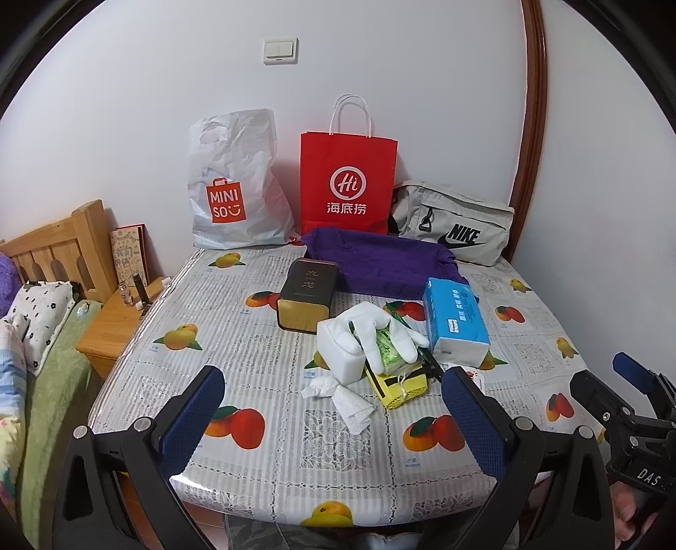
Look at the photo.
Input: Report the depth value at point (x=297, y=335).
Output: 39.6 cm
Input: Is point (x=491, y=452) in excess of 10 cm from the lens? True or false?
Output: false
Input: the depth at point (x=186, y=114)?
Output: 51.8 cm
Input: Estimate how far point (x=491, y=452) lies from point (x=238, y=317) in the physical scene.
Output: 41.2 cm
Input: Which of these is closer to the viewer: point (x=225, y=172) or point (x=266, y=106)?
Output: point (x=225, y=172)
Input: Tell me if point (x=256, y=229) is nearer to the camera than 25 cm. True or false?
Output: false
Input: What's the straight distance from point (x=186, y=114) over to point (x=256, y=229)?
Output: 43.8 cm
